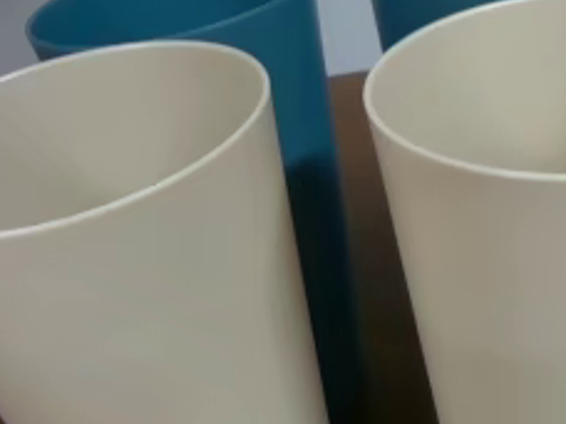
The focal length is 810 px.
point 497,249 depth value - 0.139 m
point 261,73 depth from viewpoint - 0.182 m
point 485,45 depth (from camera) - 0.192 m
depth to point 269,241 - 0.177 m
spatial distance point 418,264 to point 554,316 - 0.031 m
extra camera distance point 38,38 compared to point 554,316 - 0.114 m
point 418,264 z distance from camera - 0.162 m
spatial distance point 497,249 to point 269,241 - 0.055 m
